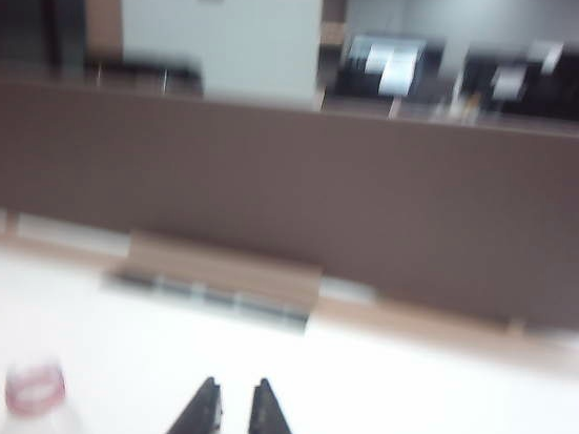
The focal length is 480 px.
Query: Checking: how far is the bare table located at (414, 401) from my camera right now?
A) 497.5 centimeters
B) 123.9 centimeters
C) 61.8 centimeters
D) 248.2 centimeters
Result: C
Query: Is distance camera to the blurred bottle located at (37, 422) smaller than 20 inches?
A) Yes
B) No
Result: A
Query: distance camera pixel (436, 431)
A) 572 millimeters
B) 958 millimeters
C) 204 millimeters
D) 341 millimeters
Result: A
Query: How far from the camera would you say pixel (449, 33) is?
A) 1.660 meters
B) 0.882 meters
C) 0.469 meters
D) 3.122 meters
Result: D
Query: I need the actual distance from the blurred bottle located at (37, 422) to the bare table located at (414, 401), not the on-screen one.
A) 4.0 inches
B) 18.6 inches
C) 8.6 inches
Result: B
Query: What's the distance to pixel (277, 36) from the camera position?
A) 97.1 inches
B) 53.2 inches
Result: A
